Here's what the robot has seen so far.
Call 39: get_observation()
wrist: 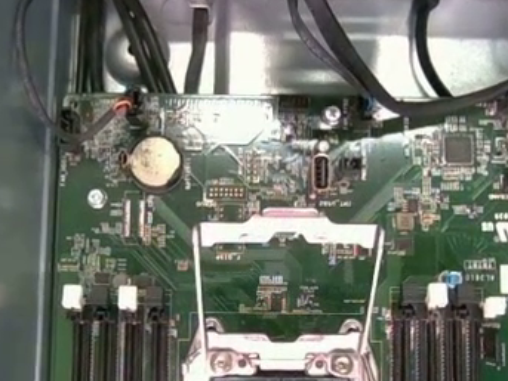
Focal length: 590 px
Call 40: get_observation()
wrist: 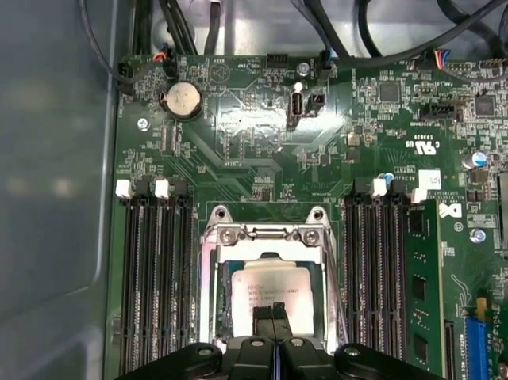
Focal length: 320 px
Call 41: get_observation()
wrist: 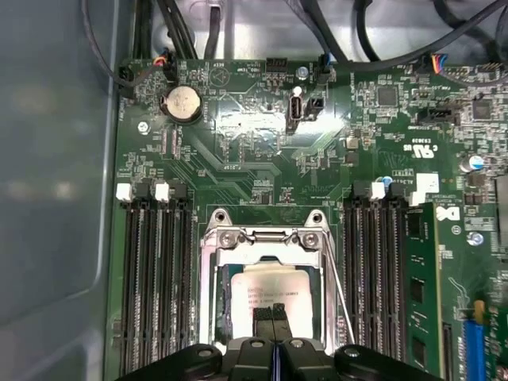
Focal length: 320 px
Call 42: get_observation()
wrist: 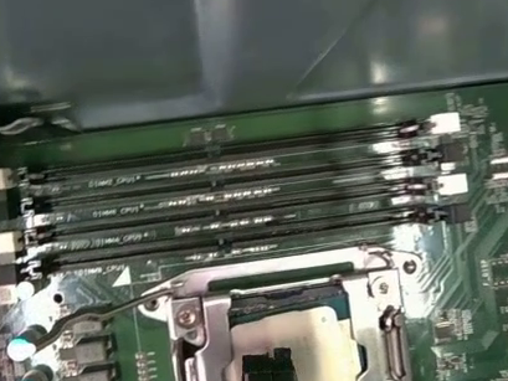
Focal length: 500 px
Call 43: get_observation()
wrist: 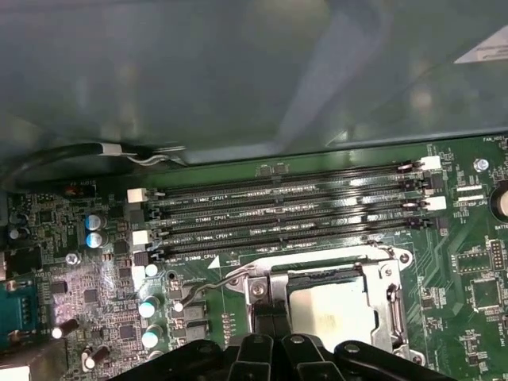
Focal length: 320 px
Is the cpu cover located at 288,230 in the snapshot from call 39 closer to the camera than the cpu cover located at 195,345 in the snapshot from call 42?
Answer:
No
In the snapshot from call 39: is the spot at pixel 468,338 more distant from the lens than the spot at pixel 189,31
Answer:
No
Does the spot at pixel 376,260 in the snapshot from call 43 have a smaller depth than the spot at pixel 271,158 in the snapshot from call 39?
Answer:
Yes
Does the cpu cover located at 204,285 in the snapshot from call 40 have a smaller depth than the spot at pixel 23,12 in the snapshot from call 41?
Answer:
No
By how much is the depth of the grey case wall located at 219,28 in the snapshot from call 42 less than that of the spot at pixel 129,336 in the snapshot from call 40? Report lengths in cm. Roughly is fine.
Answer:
8
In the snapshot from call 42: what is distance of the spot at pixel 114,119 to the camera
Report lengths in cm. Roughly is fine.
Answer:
16
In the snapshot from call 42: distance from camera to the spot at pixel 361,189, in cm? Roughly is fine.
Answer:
18
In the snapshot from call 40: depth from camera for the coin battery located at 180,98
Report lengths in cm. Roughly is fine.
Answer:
18
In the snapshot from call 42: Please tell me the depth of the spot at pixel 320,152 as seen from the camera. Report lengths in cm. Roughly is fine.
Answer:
18
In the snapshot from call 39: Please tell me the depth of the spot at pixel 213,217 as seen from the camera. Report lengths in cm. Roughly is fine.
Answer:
23
